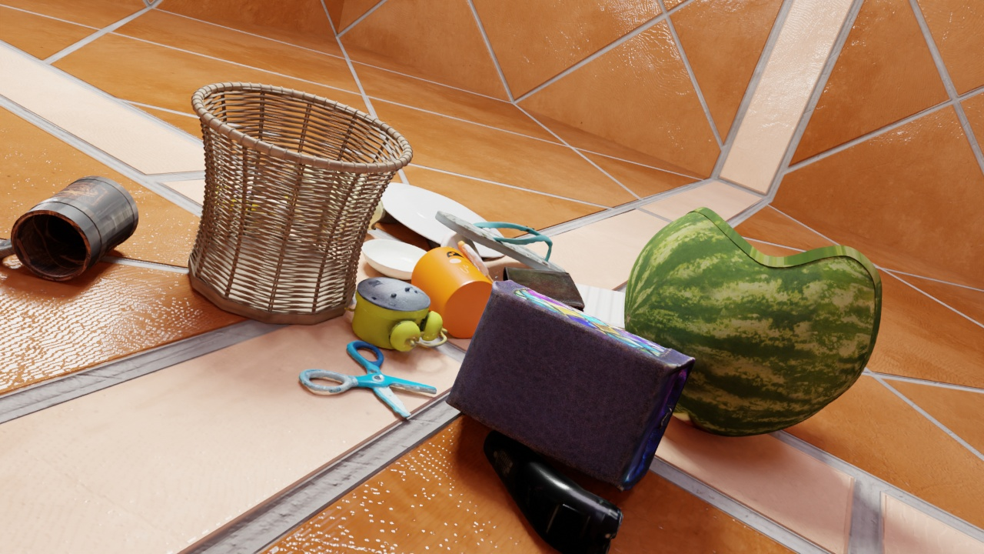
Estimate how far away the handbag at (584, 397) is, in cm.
68.0
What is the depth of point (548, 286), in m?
0.963
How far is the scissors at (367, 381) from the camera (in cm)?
69.9
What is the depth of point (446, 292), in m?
0.835
